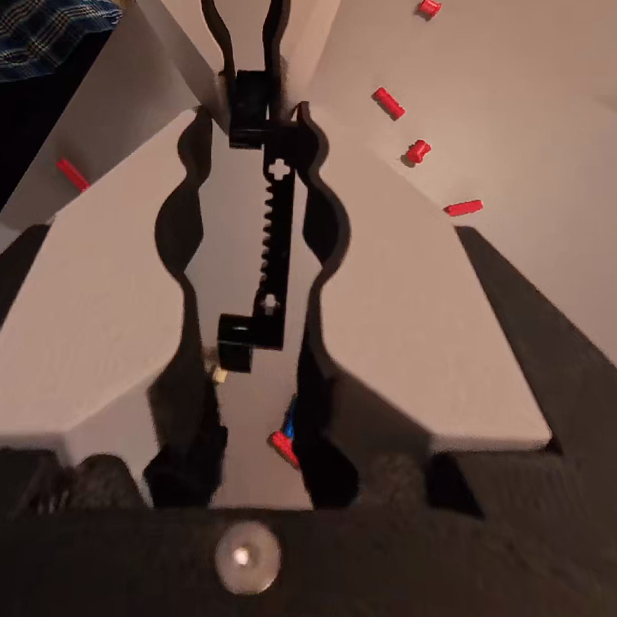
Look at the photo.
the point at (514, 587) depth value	6 cm
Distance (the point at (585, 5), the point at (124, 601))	31 cm
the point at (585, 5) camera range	26 cm
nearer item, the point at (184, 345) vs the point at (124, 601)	The point at (124, 601)
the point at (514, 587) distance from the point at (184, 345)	4 cm
